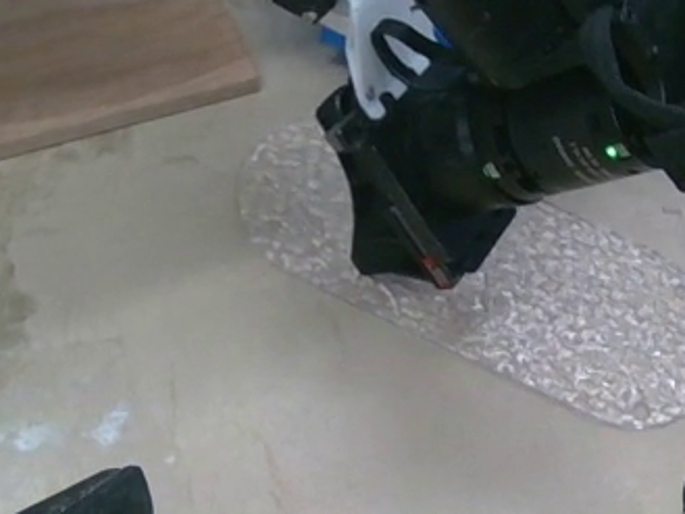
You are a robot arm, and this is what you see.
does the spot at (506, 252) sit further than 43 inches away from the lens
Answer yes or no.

no

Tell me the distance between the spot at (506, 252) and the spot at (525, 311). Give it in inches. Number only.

1.5

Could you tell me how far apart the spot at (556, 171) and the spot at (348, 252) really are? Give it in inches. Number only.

7.3

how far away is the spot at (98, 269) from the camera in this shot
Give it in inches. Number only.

19.6

